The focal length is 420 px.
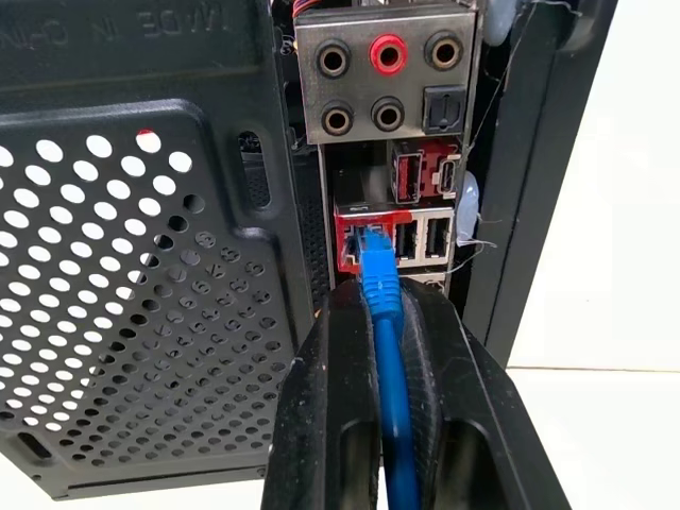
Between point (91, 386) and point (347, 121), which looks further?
point (91, 386)

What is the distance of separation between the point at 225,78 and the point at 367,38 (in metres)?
0.03

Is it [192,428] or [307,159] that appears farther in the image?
[192,428]

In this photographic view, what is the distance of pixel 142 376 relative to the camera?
0.446 ft

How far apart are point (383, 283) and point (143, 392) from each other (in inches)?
3.84

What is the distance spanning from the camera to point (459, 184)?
0.11m

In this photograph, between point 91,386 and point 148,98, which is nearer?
point 148,98

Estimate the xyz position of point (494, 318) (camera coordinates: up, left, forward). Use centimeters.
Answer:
(-2.0, -5.0, 13.1)

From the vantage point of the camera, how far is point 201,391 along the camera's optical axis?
0.14 meters

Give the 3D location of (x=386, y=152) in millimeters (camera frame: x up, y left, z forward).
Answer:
(28, -14, 113)

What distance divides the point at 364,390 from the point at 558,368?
0.651 ft

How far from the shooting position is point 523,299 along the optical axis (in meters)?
0.13

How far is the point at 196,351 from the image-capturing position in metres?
0.13

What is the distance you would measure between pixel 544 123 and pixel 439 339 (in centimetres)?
5.9

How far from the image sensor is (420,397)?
0.07 meters

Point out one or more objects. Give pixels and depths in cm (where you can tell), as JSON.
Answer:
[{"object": "blue ethernet cable", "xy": [390, 362]}, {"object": "port", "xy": [361, 242], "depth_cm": 11.3}]

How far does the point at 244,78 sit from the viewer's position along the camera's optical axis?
85mm

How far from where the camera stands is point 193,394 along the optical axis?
0.14 meters
